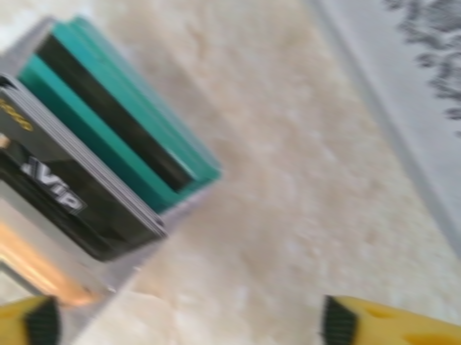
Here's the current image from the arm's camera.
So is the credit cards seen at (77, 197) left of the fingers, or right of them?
Left

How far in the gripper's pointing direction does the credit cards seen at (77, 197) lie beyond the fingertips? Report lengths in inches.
2.3 in

